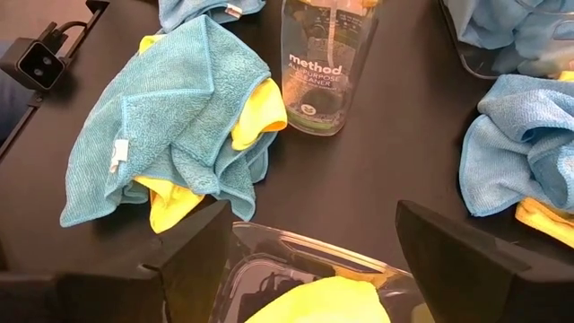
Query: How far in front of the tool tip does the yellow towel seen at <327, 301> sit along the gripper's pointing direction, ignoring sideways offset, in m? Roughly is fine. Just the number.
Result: 0.07
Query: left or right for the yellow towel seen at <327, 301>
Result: right
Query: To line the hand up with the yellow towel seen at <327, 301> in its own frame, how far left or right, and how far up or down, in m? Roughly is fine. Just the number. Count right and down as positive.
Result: (0.02, 0.11)
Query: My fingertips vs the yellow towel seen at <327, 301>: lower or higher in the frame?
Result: higher
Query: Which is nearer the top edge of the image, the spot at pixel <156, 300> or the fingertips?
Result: the fingertips
